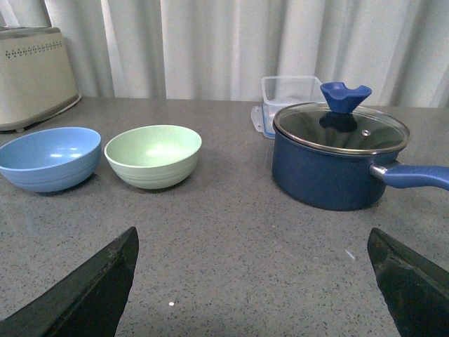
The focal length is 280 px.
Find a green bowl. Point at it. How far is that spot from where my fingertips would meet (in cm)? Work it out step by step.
Where the fingertips would meet: pixel (246, 234), depth: about 10.0 cm
Green bowl: pixel (153, 157), depth: about 45.1 cm
Ahead = object depth - fingertip depth = 45.1 - 10.0 = 35.1 cm
Right of the fingertips: about -12.3 cm
Down from the fingertips: about -4.5 cm
Distance = sqrt(ahead^2 + right^2 + down^2) = sqrt(35.1^2 + (-12.3)^2 + (-4.5)^2) = 37.5 cm
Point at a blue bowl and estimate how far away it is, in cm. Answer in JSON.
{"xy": [33, 156], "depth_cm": 42.0}
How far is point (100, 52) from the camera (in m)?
0.75
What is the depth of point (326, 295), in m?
0.25
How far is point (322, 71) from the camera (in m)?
0.72
